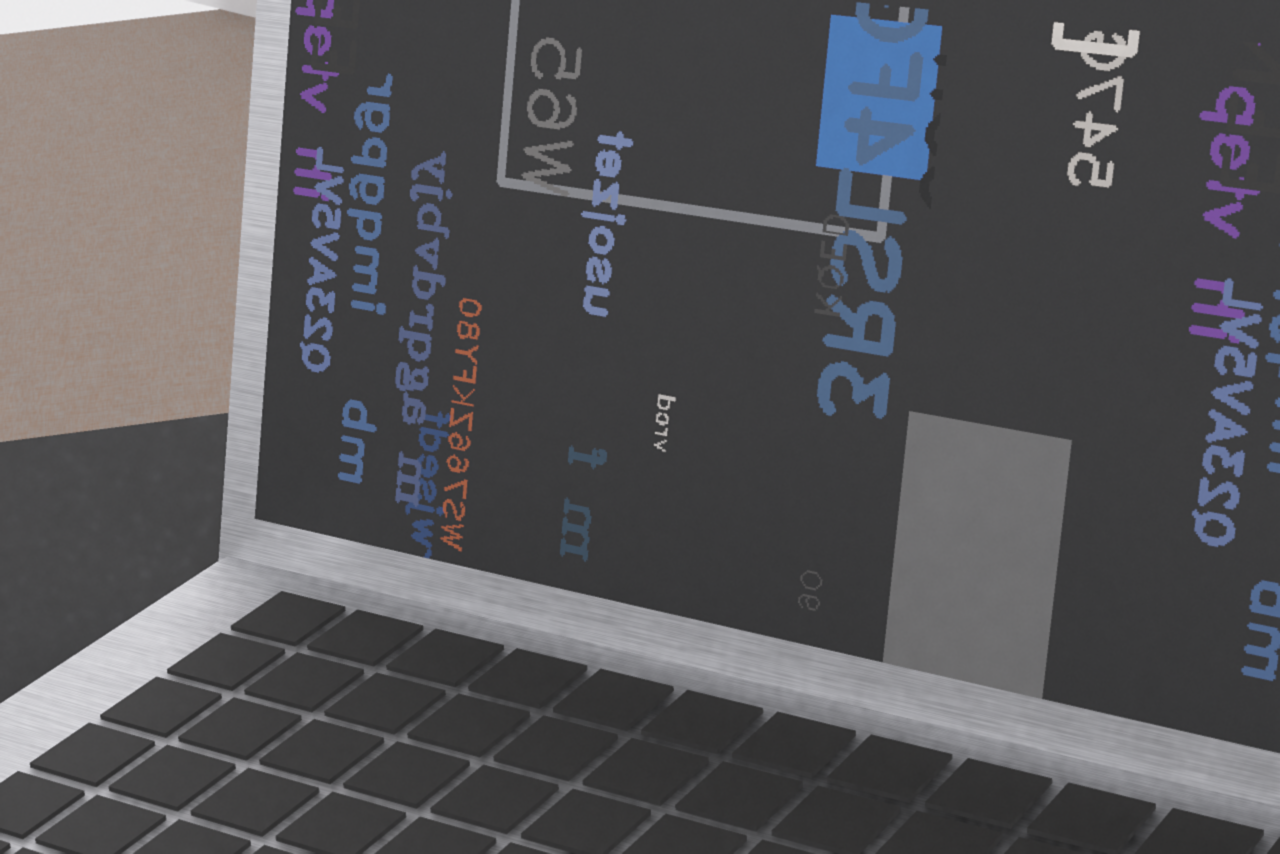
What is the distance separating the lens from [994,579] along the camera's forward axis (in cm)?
52.4

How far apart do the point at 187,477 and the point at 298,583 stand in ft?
0.292

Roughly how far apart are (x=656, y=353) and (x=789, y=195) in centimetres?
4.1

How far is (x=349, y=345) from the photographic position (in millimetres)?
595

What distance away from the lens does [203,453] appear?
694mm

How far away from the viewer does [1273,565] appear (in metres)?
0.496

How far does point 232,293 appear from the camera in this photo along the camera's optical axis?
131.89 inches

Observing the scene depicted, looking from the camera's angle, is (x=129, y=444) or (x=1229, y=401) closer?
(x=1229, y=401)

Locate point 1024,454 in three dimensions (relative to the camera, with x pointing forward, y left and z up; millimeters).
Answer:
(519, -66, -5)

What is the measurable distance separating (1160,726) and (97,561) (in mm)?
247

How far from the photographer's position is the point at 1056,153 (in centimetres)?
51.0

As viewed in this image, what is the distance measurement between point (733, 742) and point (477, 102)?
0.133m

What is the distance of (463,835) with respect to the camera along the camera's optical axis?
1.673 ft

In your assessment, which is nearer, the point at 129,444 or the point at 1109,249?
the point at 1109,249

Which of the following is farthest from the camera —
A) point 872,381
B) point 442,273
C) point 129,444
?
point 129,444

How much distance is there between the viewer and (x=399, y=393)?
58.9 centimetres

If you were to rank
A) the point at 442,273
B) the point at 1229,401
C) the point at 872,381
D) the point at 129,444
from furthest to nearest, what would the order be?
the point at 129,444, the point at 442,273, the point at 872,381, the point at 1229,401

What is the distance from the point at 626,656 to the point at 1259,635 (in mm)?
125

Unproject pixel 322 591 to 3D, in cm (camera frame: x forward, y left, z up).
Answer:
(59.9, 6.3, -3.3)

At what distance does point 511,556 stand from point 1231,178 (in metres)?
0.162

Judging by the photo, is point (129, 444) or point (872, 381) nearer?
point (872, 381)

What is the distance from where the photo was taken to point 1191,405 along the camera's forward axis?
1.646 ft

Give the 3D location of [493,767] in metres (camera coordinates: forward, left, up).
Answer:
(0.530, 0.026, -0.060)
